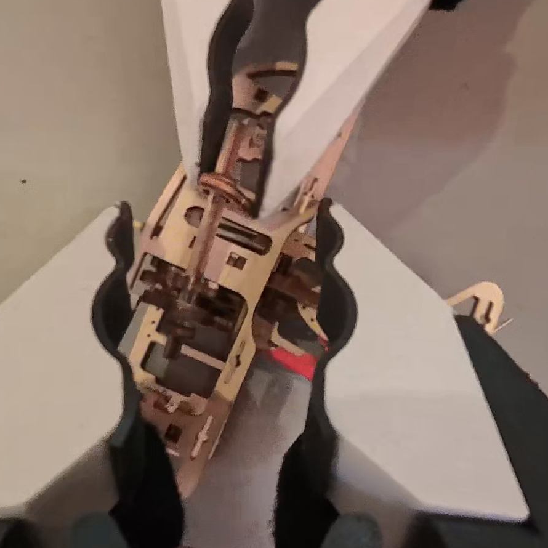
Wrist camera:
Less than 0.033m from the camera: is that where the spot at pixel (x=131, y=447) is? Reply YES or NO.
NO

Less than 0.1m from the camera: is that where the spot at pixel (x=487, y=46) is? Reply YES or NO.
NO

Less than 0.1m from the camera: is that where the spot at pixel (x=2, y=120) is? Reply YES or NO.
NO

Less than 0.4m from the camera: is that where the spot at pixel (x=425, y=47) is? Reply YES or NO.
YES

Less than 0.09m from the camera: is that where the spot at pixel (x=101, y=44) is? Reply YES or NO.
NO

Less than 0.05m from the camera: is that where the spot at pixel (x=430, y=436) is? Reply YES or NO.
NO

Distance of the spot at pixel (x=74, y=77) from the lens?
Roughly 0.190m.

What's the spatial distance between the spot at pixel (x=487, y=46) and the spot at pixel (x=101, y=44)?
approx 0.158m

